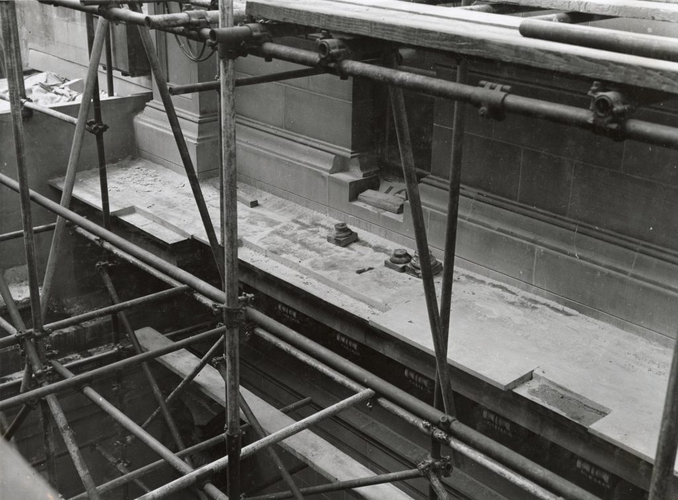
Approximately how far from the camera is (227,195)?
4.46 metres

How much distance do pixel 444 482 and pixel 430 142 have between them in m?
3.71

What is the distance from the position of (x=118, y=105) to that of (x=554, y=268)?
6.86 metres

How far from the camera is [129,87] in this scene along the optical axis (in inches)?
487

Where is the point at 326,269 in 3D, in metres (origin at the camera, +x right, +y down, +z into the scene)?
(-0.13, 0.19, 8.39)

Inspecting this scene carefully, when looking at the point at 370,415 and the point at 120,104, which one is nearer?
the point at 370,415

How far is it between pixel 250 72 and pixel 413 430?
16.7 feet

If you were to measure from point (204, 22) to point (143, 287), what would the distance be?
6.52 metres

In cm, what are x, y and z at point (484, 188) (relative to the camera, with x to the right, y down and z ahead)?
(143, -60, 816)

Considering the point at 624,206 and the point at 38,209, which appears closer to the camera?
the point at 624,206

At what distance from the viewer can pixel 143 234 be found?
9.91m

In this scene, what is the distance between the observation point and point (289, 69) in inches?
386

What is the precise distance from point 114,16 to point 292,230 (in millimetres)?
4018

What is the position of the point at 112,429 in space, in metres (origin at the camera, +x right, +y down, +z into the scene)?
(-2.77, 2.19, 10.17)

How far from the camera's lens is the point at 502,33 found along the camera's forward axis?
3484mm

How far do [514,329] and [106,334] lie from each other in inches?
219

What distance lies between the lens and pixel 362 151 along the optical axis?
31.5ft

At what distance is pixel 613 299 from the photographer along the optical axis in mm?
7207

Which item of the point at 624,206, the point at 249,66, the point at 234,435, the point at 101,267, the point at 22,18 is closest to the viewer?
the point at 234,435

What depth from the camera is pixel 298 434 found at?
7.15m

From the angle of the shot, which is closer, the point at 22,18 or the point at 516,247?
the point at 516,247

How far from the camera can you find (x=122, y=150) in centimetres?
1196

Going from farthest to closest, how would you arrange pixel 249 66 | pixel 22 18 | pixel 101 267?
pixel 22 18, pixel 249 66, pixel 101 267
